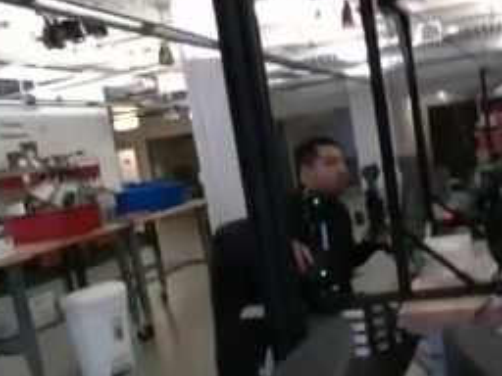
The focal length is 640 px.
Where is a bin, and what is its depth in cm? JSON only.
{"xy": [95, 308], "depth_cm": 421.7}
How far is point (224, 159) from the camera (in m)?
4.393
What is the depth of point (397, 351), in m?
2.227
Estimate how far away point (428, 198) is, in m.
2.978
